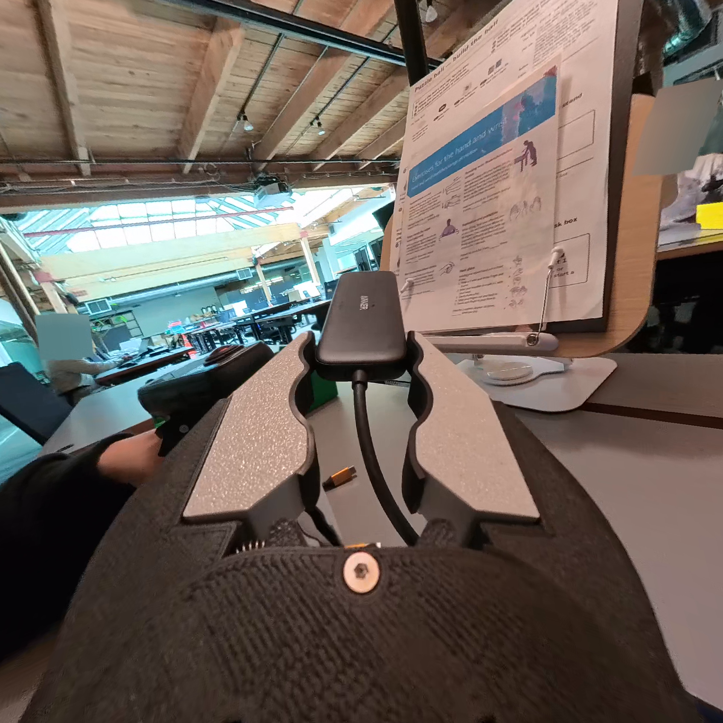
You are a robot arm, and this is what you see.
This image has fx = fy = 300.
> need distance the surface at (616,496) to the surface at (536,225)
The real-world distance between the surface at (616,496) and the surface at (536,225) is approximately 258 millimeters.
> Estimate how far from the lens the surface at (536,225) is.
From the viewpoint of this photo, the surface at (536,225) is 314 millimeters away.
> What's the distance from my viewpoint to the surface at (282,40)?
The surface at (282,40) appears at a camera distance of 3129 millimeters.
